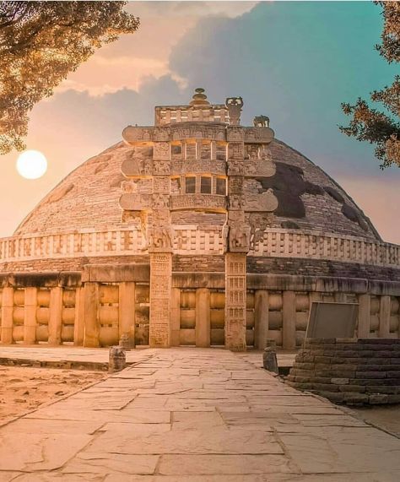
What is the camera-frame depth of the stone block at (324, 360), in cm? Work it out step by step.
Opposite edges: (314, 359), (332, 360)
Physical size across the view ≈ 23.9 cm
Size in pixels = √((332 - 314)² + (360 - 359)²) = 18 px
Focal length ≈ 630 px
Depth = focal length · physical size / size in pixels = 630 · 23.9 / 18 = 836.5 cm
